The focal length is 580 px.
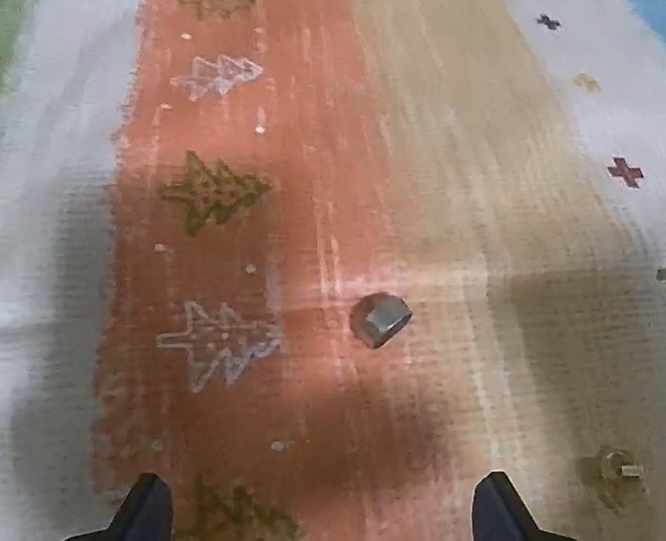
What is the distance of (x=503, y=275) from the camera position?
219 millimetres

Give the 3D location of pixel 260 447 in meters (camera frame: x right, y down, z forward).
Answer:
(-0.023, 0.057, 0.179)

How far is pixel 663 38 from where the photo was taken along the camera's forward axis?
0.320 metres

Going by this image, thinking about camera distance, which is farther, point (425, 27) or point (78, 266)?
point (425, 27)

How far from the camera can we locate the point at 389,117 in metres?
0.254

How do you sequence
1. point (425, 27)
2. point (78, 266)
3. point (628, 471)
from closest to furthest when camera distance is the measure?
1. point (628, 471)
2. point (78, 266)
3. point (425, 27)

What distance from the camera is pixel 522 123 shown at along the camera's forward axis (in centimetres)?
26.0

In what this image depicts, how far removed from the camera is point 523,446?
18.7 cm

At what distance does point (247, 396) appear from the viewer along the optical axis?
0.187 metres

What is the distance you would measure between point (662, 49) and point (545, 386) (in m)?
0.259

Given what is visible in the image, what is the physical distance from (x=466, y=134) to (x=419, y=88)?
0.034m

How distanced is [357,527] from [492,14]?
27.9cm

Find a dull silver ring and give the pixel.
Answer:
[379,319]

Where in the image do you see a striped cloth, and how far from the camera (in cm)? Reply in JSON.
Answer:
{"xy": [406, 99], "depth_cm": 26.2}

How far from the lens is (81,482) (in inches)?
6.52

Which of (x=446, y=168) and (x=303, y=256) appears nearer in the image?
(x=303, y=256)

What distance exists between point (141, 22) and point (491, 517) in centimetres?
28.6

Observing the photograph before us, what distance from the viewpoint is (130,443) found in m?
0.174

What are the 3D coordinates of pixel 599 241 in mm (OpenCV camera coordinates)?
(114, -15, 230)
